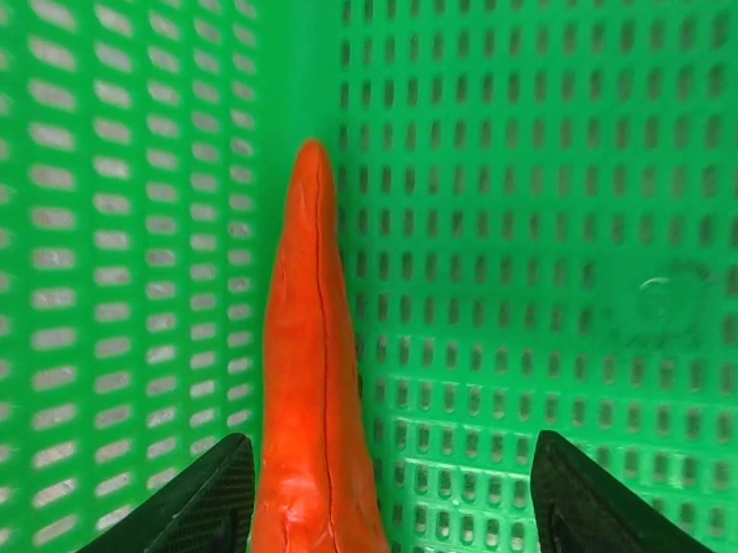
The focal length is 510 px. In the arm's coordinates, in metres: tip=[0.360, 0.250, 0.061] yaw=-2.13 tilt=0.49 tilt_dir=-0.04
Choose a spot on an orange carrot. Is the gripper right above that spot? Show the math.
Orange carrot: pixel (312, 391)
Where the gripper would land: (436, 394)
Offset right in the picture ≈ -0.027 m
Offset up in the picture ≈ 0.005 m
Picture right, in the arm's axes = (cos(yaw), sin(yaw)) = (cos(-2.13), sin(-2.13)) = (-0.531, -0.848)
Picture up, in the arm's axes = (-sin(yaw), cos(yaw)) = (0.848, -0.531)
Move = offset right × picture right + offset up × picture up = -0.027 × (-0.531, -0.848) + 0.005 × (0.848, -0.531) = (0.019, 0.020) m
Target = tip + move = (0.360, 0.250) + (0.019, 0.020) = (0.379, 0.270) m
Length of the move = √(0.019² + 0.020²) = 0.028 m
Lined up (within 0.02 m)? 0.028 ≥ 0.02, so no
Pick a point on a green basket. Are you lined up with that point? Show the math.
Green basket: pixel (562, 154)
Where the gripper would land: (436, 394)
Offset right in the picture ≈ 0.032 m
Offset up in the picture ≈ 0.064 m
Picture right, in the arm's axes = (cos(yaw), sin(yaw)) = (cos(-2.13), sin(-2.13)) = (-0.531, -0.848)
Picture up, in the arm's axes = (-sin(yaw), cos(yaw)) = (0.848, -0.531)
Move = offset right × picture right + offset up × picture up = 0.032 × (-0.531, -0.848) + 0.064 × (0.848, -0.531) = (0.037, -0.061) m
Target = tip + move = (0.360, 0.250) + (0.037, -0.061) = (0.397, 0.189) m
Length of the move = √(0.037² + (-0.061)²) = 0.071 m
Lined up (within 0.02 m)? 0.071 ≥ 0.02, so no
